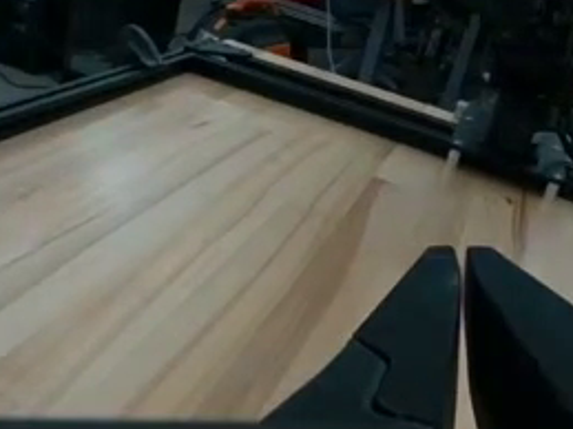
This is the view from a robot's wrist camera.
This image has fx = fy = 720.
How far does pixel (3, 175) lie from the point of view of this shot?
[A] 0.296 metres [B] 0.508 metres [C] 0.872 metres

[B] 0.508 metres

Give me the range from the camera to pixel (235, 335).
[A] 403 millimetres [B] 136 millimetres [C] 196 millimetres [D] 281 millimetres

[A] 403 millimetres

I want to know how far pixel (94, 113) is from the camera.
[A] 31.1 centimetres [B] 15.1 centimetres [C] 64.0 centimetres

[C] 64.0 centimetres

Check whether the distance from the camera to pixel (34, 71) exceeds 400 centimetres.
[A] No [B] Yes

[A] No

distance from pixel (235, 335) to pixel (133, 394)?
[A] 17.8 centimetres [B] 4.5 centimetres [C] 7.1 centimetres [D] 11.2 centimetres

[C] 7.1 centimetres

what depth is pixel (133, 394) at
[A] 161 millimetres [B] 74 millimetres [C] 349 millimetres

[C] 349 millimetres

